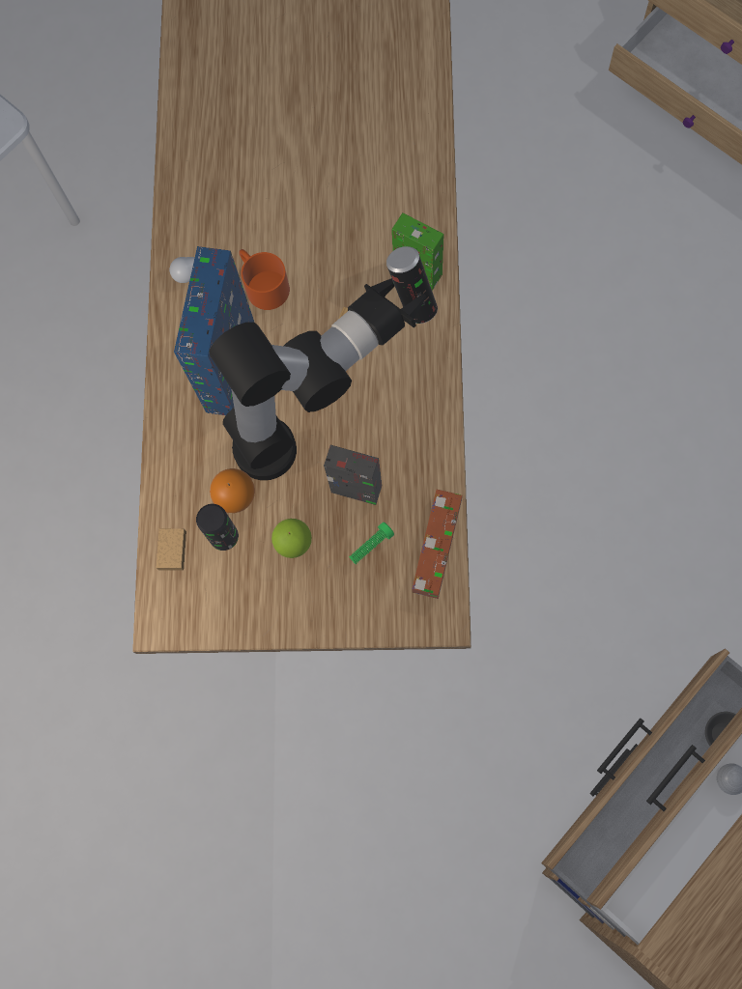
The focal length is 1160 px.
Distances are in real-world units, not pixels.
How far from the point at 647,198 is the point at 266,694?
65.14 inches

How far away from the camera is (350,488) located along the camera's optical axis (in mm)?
2025

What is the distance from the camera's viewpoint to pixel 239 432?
1.986 metres

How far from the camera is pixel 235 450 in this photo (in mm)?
2089

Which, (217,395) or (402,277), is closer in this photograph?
(402,277)

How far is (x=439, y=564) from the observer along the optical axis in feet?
6.614

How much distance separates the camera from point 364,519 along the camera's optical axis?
208.1 cm

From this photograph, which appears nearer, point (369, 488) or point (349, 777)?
point (369, 488)

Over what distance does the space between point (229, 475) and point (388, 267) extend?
1.588 feet

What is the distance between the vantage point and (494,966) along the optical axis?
2623mm

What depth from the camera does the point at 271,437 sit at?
197.3cm

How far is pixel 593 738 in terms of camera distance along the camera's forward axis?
2.749 metres

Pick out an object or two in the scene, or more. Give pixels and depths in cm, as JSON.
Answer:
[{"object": "bolt", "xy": [372, 542], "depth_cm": 204.6}, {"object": "bulb", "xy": [182, 268], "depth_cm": 217.7}]

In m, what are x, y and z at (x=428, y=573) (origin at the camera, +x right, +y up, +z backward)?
(0.100, -0.137, -2.013)

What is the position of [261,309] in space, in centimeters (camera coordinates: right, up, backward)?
(-20.8, 35.1, -219.9)

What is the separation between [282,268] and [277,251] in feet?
0.276

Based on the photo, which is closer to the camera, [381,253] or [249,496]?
[249,496]

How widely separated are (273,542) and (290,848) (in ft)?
3.313
